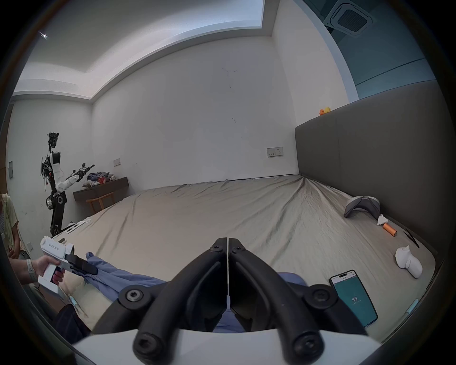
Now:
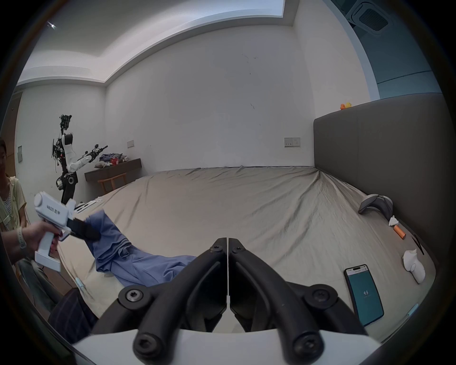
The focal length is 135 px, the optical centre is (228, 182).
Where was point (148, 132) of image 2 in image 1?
[133, 150]
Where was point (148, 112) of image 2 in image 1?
[132, 130]
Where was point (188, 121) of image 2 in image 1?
[171, 138]
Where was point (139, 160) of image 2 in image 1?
[125, 178]
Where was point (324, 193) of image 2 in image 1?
[308, 200]
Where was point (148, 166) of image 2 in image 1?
[134, 184]
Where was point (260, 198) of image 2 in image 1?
[243, 211]
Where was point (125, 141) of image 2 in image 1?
[112, 160]
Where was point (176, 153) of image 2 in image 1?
[162, 170]
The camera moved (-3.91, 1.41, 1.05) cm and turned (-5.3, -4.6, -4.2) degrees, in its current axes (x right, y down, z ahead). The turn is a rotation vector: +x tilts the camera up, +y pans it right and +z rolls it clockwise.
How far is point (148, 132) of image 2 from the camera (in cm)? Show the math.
Match in image 1: (133, 150)
Lens distortion: too large to triangulate
Depth by eye ≈ 154.8 cm
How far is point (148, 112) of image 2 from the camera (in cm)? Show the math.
Match in image 1: (132, 130)
Lens distortion: too large to triangulate
Depth by eye ≈ 146.0 cm
